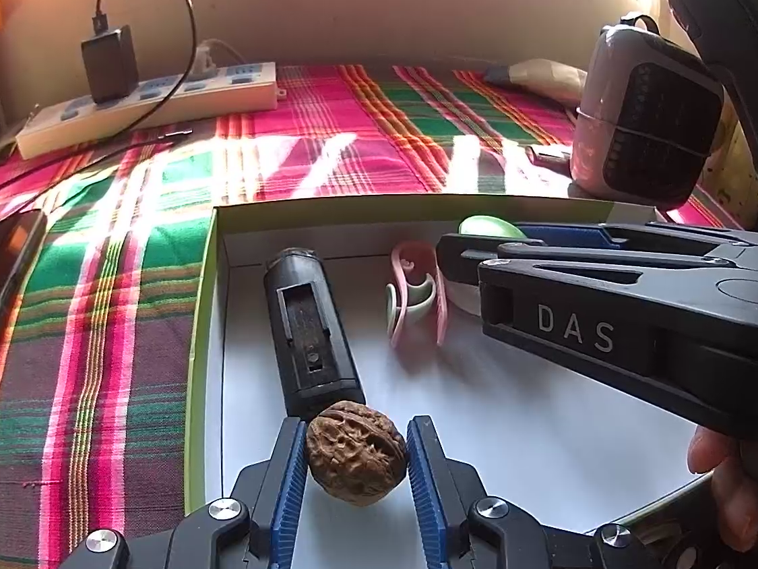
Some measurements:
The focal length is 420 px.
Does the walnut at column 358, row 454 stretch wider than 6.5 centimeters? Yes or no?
no
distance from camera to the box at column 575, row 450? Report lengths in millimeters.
137 millimeters
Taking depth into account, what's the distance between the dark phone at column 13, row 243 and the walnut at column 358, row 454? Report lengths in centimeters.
22.7 centimeters
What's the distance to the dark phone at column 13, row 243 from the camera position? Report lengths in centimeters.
17.7 centimeters
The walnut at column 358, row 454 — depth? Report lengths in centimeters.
10.5 centimeters
